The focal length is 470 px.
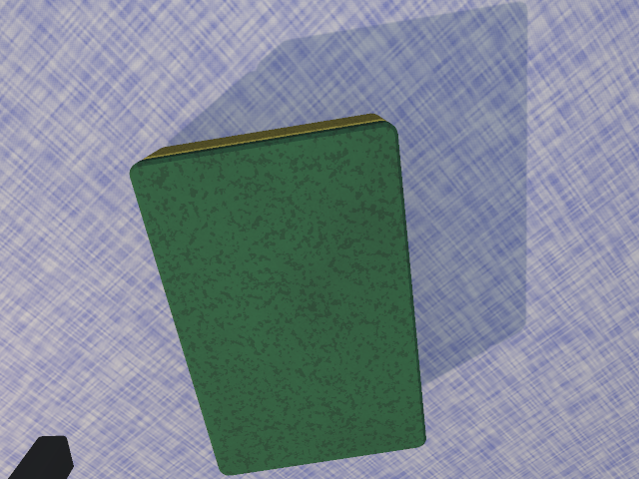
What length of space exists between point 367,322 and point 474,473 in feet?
0.346

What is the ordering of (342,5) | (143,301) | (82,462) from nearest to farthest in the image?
(342,5)
(143,301)
(82,462)

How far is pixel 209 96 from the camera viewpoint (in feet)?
0.451

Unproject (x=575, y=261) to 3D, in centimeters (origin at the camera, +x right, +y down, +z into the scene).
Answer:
(8.8, 0.8, 16.1)

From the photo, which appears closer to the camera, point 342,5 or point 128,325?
point 342,5

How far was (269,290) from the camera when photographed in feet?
0.431

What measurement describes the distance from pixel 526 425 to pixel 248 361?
0.120m

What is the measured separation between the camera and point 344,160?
0.119 metres

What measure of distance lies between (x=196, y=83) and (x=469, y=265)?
106 mm

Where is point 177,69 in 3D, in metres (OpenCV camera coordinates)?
(-0.041, -0.049, 0.134)

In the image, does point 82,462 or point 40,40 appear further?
point 82,462

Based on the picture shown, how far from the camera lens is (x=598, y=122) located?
0.474 ft

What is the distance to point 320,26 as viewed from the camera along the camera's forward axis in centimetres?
13.2

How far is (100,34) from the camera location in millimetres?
130

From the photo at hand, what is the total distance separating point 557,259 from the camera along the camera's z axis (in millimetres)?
161

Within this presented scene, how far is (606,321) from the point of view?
6.70 inches

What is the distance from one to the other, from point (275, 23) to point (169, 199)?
58 millimetres

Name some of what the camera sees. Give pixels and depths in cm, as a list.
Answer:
- sponge (291, 289): 13.2 cm
